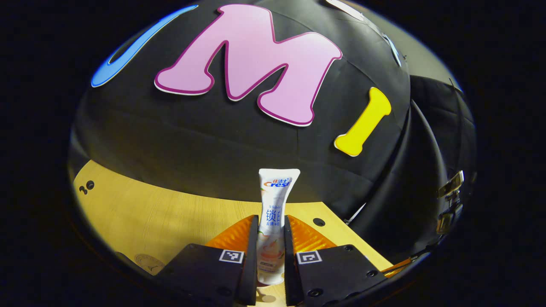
Q1. i need the depth for the spot at pixel [188, 210]
Give it in centimetres. Just the number.
A1. 29.9

Q2. Quick one: the toothpaste nearer the lens than the spot at pixel [340, 131]? Write 1 for yes and 0 for no.
A2. 1

